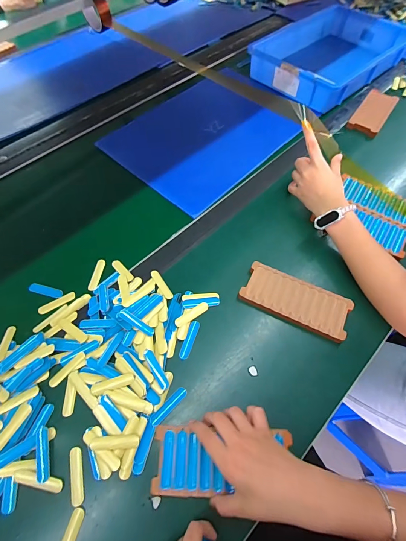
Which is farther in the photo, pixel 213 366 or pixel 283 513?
pixel 213 366

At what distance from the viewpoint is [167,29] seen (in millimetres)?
941

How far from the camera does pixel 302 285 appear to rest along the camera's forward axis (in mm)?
482

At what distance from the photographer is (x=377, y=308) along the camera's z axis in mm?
456

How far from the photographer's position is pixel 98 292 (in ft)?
1.605

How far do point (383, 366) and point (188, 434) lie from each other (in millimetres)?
464

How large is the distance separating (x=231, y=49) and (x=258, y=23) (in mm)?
201

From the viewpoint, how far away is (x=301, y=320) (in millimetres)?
453

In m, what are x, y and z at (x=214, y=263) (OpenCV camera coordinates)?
(0.022, -0.013, 0.519)

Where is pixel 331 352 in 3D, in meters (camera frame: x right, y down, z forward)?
(0.200, 0.128, 0.439)

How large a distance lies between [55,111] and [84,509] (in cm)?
84.7

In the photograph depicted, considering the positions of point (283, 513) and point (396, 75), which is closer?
point (283, 513)

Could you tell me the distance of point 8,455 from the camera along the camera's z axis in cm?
36.5

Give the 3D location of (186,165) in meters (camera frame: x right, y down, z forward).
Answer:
(-0.038, -0.241, 0.647)

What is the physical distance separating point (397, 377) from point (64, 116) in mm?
992

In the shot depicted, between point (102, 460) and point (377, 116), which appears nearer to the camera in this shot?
point (102, 460)

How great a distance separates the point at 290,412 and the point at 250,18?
1229 mm

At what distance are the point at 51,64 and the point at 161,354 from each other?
0.960 metres

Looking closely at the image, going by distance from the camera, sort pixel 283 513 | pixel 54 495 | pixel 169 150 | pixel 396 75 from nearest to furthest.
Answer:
1. pixel 283 513
2. pixel 54 495
3. pixel 169 150
4. pixel 396 75

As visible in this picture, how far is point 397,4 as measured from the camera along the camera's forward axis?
904 mm

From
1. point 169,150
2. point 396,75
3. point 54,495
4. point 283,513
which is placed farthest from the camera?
point 396,75

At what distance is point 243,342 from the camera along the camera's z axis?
1.467 feet

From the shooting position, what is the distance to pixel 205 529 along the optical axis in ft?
1.037
